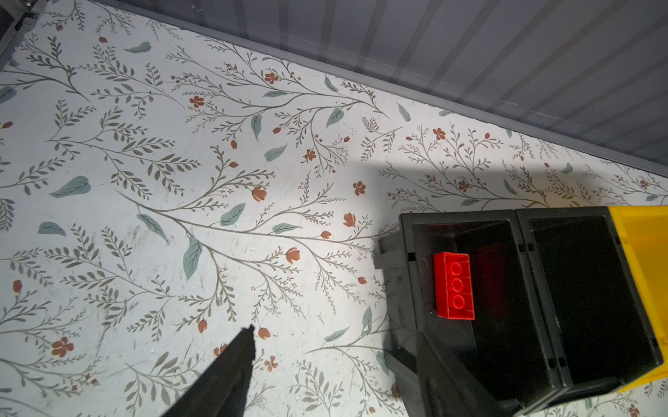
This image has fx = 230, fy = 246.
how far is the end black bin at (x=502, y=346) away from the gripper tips 22.4 cm.
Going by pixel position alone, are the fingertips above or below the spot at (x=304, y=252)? Below.
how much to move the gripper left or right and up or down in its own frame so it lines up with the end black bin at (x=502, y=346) 16.4 cm right and 12.8 cm down.
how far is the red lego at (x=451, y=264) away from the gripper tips 20.4 cm.
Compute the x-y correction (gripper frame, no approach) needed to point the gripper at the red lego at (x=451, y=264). 12.8 cm right and 7.8 cm down.
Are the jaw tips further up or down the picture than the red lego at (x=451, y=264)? Down.
